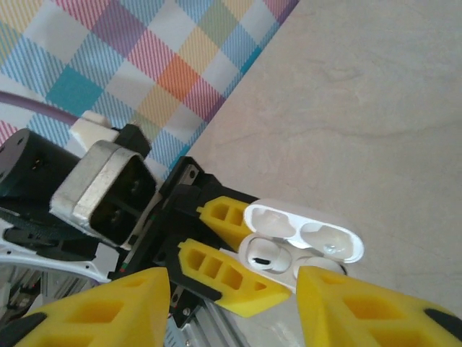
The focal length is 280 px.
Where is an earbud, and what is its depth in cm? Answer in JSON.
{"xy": [265, 256], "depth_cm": 14.2}
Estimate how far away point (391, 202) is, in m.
0.38
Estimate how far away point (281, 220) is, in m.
0.14
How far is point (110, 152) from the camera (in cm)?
13.6
